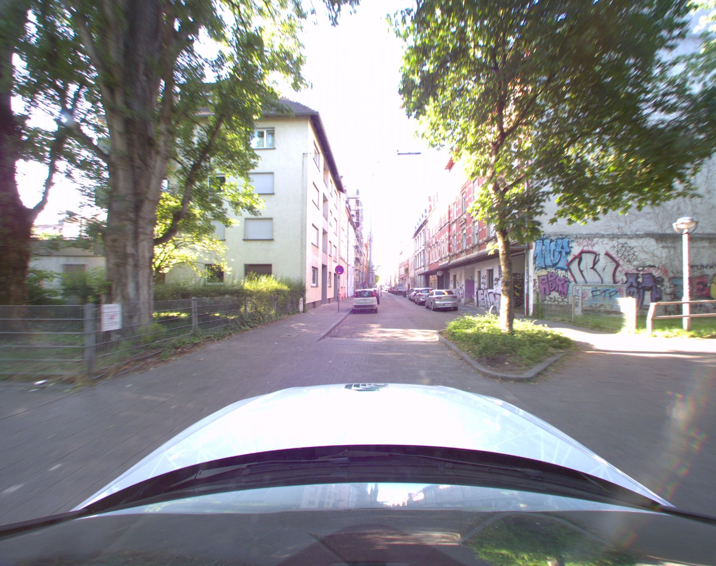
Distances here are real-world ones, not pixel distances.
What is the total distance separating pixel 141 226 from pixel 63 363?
9.56ft

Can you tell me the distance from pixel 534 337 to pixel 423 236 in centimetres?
4060

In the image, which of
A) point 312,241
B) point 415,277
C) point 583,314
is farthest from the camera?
point 415,277

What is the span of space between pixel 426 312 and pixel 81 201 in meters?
15.4

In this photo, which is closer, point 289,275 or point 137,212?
point 137,212

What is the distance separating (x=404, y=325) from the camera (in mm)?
10984

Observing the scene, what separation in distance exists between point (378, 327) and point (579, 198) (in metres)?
7.28

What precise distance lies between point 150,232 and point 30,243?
12.9 ft

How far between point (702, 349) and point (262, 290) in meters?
12.6

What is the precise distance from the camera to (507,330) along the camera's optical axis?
720 centimetres

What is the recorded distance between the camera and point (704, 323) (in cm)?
974

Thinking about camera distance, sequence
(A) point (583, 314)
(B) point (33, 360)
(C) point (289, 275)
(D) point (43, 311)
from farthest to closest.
(C) point (289, 275) > (A) point (583, 314) > (D) point (43, 311) > (B) point (33, 360)

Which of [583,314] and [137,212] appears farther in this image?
[583,314]

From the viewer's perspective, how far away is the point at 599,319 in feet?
35.3

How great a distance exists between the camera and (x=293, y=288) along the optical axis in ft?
45.4

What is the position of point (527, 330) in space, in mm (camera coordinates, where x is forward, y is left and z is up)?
(7228, -4428, -1318)

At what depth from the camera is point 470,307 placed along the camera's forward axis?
68.0 feet

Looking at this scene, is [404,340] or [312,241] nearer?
[404,340]

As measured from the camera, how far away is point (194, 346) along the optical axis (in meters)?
6.09

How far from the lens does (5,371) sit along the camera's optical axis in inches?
165

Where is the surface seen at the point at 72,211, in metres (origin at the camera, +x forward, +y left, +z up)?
(5.09, 5.52, 1.31)

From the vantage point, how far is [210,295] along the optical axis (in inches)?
319

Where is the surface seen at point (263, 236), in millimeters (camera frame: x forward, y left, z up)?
(16289, 6049, 2675)
